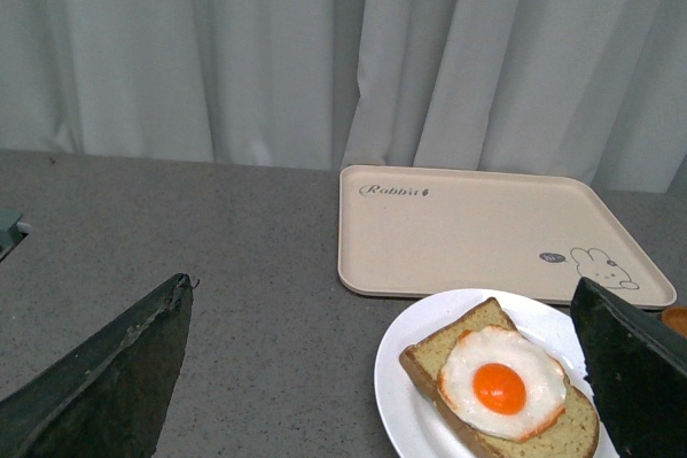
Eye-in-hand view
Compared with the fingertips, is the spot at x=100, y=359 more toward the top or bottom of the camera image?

bottom

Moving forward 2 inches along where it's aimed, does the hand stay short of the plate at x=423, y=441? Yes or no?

yes

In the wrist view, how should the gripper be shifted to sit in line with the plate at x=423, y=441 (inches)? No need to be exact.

2 inches right, then 10 inches down

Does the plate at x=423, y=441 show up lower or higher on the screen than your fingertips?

lower

